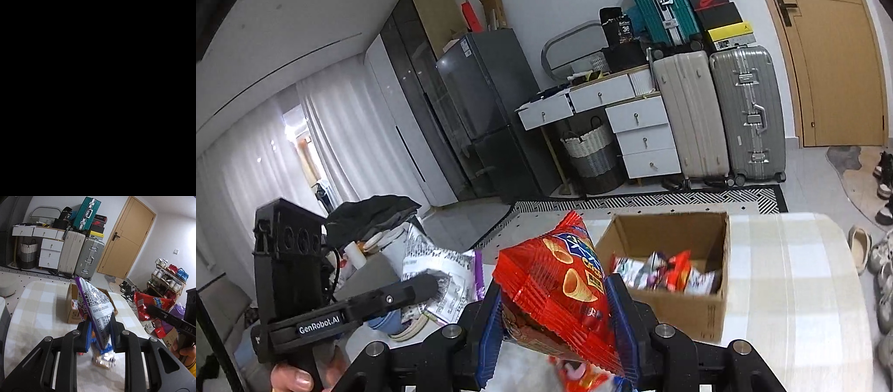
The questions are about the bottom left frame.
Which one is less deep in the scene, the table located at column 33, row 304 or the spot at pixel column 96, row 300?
The spot at pixel column 96, row 300.
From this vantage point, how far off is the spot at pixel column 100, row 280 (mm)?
1978 mm from the camera.
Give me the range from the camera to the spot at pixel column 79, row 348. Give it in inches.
The spot at pixel column 79, row 348 sits about 2.6 in away.
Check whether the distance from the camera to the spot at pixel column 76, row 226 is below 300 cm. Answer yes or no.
Yes
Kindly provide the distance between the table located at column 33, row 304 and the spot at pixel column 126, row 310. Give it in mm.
It comes to 590 mm.
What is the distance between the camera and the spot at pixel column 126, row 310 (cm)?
63.6 cm from the camera.
